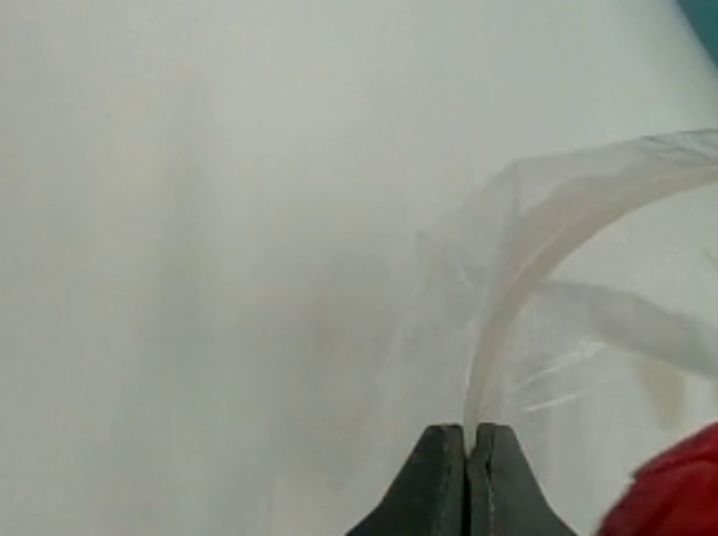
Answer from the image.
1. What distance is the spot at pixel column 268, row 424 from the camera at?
Roughly 12.7 inches
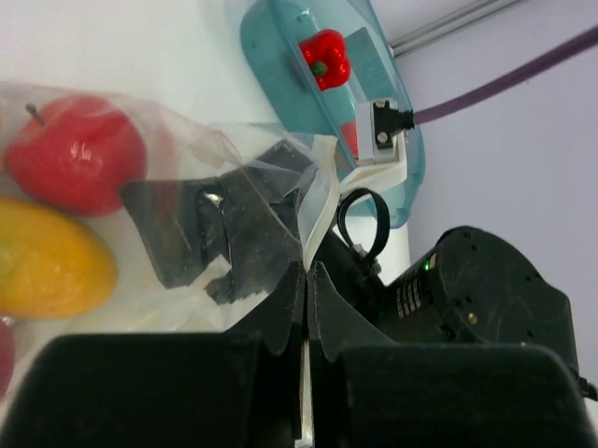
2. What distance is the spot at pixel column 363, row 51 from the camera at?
Roughly 22.3 inches
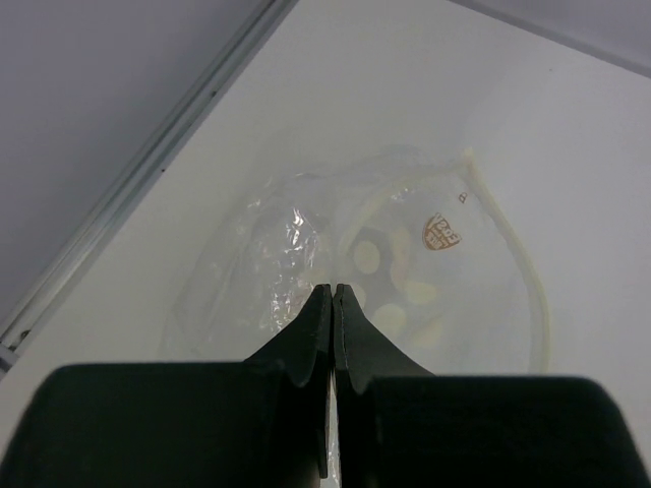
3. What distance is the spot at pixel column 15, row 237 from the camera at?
Roughly 16.3 inches
